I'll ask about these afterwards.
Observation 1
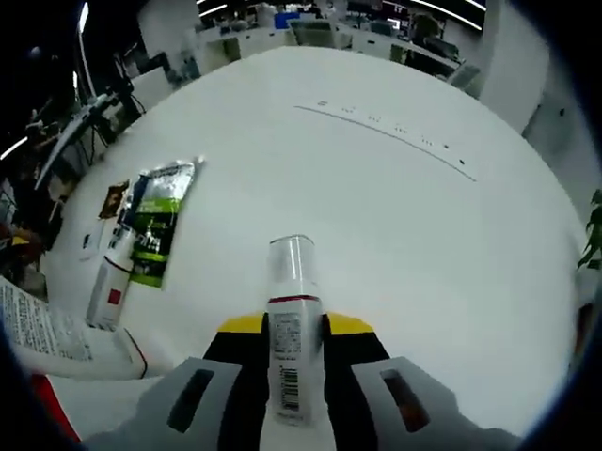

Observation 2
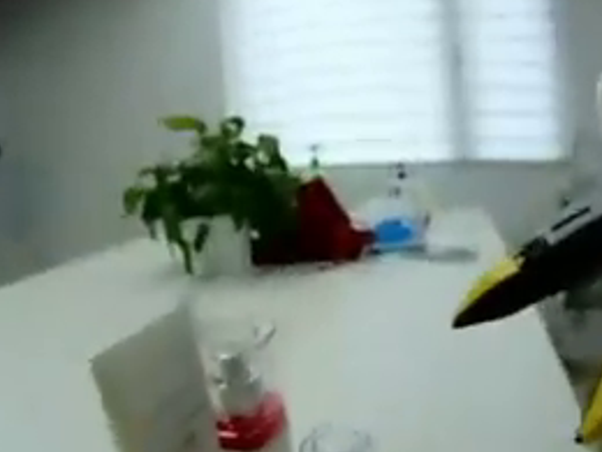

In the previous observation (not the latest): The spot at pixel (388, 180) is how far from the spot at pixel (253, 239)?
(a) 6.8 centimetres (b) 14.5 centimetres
(b)
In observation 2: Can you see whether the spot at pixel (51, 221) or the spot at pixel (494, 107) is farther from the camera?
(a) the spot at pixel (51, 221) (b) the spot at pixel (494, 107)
(a)
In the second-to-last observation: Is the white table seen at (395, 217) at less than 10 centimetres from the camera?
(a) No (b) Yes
(a)
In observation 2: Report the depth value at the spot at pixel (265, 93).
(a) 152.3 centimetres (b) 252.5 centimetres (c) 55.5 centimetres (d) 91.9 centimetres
(b)
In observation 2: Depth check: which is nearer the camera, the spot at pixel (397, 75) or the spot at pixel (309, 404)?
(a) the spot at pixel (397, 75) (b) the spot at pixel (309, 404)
(b)
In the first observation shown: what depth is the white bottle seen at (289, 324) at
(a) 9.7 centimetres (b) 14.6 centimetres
(a)
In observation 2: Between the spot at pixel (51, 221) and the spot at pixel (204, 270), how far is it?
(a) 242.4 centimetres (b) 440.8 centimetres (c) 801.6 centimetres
(a)
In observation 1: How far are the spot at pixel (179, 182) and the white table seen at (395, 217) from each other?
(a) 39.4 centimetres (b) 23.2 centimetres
(b)
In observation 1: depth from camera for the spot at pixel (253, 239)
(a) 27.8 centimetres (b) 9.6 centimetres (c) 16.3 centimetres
(c)
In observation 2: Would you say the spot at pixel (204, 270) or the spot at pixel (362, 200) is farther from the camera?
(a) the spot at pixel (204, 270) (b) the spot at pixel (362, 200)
(b)
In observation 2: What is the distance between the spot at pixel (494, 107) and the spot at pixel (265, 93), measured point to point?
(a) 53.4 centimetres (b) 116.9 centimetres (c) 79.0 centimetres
(b)
